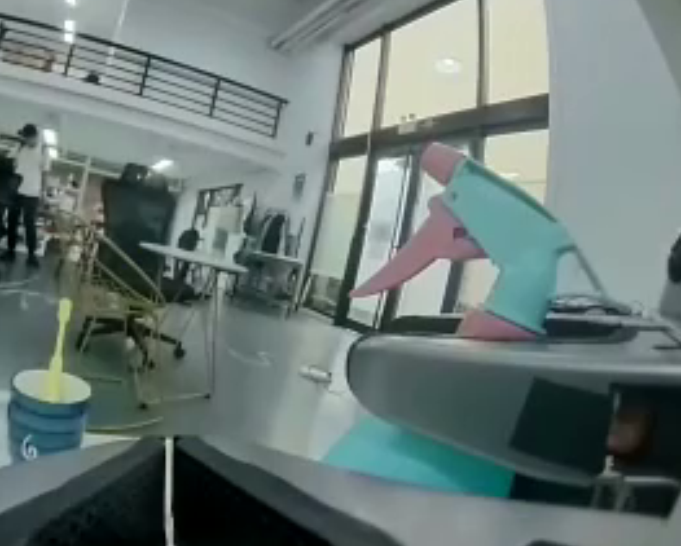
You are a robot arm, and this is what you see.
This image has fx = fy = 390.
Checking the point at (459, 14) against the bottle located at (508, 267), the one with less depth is the bottle located at (508, 267).
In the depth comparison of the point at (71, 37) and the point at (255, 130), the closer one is the point at (71, 37).
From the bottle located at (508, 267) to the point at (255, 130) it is 6.26m.
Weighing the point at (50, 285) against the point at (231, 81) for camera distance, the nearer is the point at (50, 285).
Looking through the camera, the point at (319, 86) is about 5.94m away.
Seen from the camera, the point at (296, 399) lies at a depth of 2.19m.
